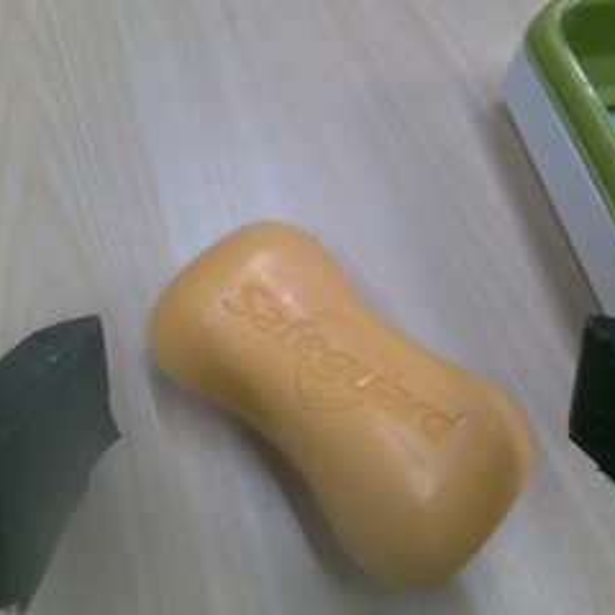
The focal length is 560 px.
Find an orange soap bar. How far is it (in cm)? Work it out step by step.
Position in the image: (395, 429)
Endpoints: (206, 254), (489, 536)
Size in the image = √((489 − 206)² + (536 − 254)²) = 400 px
Real size ≈ 8.7 cm
Distance from the camera = focal length × real size / size in the image = 560 × 8.7 / 400 = 12.2 cm
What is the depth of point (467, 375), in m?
0.124
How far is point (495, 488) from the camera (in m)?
0.113
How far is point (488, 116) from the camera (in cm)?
19.8
